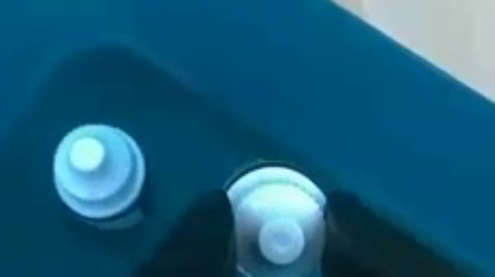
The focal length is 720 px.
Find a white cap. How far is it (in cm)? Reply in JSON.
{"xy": [100, 161], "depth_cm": 12.4}
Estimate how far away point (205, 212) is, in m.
0.099
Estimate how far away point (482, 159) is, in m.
0.124
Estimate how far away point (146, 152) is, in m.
0.172
